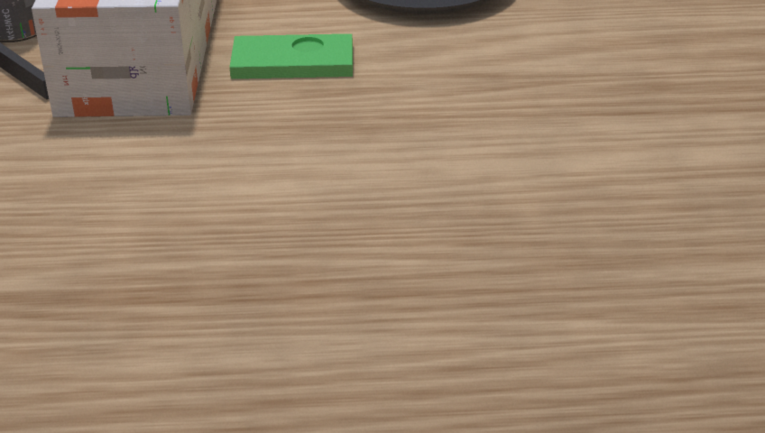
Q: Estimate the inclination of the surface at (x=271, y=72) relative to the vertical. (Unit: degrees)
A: 0
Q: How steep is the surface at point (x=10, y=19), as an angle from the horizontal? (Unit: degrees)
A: 90
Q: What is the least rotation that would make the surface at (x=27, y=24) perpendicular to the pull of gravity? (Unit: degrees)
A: 90
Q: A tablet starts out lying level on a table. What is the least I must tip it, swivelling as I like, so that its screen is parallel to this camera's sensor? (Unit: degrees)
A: 54
